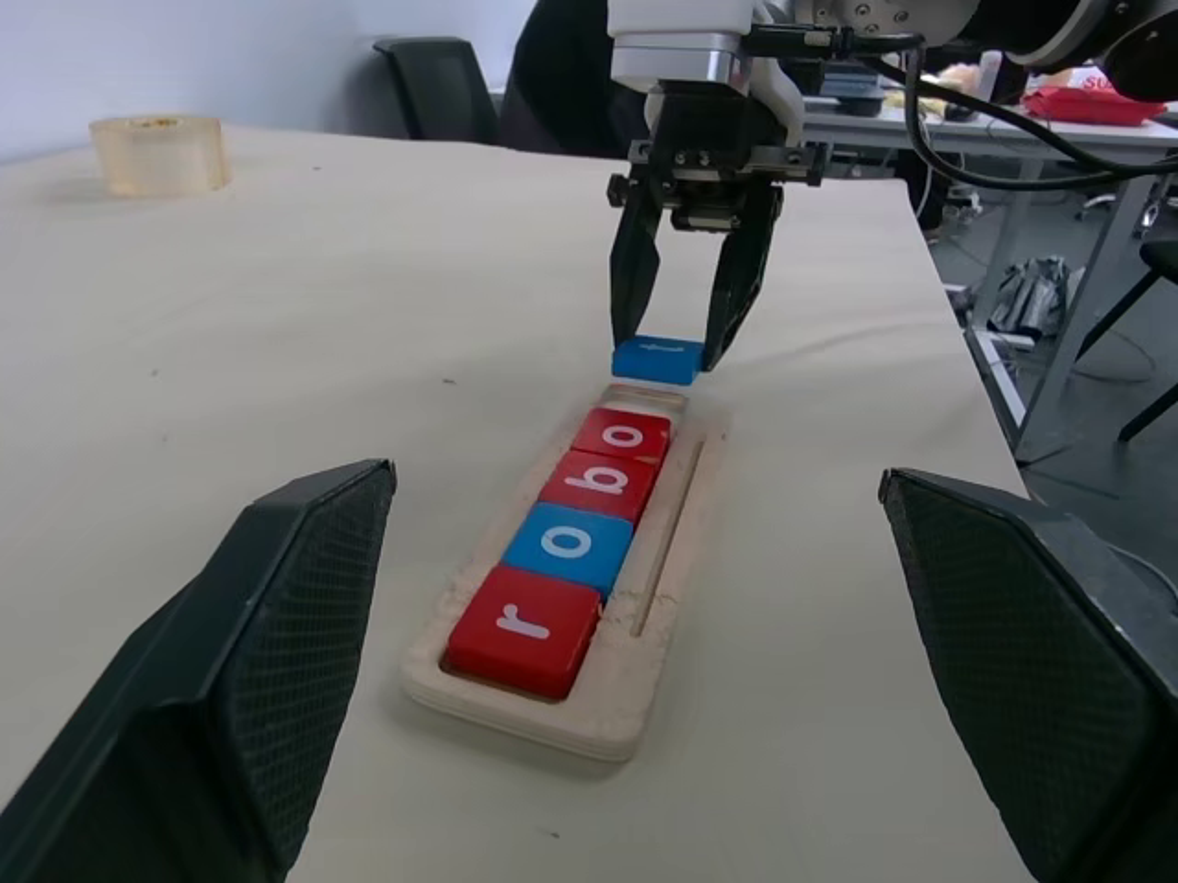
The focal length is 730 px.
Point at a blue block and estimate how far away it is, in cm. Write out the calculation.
Position in the image: (565, 543)
Endpoints: (521, 527), (620, 560)
Apparent size = sqrt((620 - 521)^2 + (560 - 527)^2) = 104 px
Real size: about 3.0 cm
Depth = focal length * real size / apparent size = 730 * 3.0 / 104 = 21.1 cm
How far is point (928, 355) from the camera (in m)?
0.328
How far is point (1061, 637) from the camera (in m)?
0.066
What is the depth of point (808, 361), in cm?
30.9
